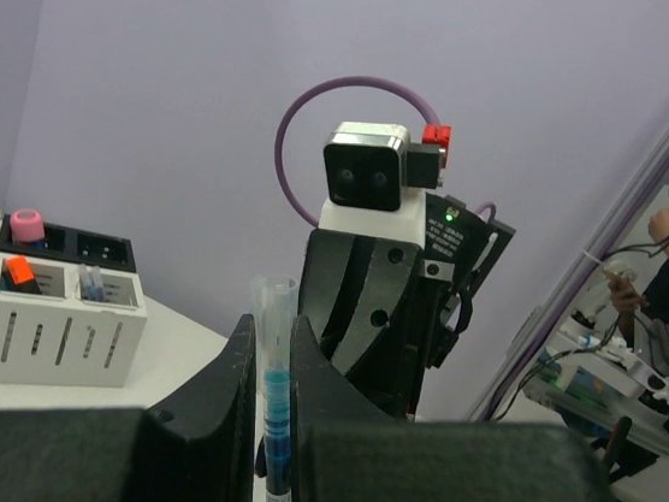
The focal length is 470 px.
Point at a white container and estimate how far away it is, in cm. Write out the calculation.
Pixel: (57, 337)
Opposite edges: (52, 384), (70, 264)
Apparent size = √((70 − 52)² + (384 − 264)²) = 121 px
Real size ≈ 16.3 cm
Distance = focal length × real size ÷ apparent size = 470 × 16.3 ÷ 121 = 63.3 cm
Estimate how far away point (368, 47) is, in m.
0.741
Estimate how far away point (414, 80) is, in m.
0.739
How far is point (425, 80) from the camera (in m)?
0.735
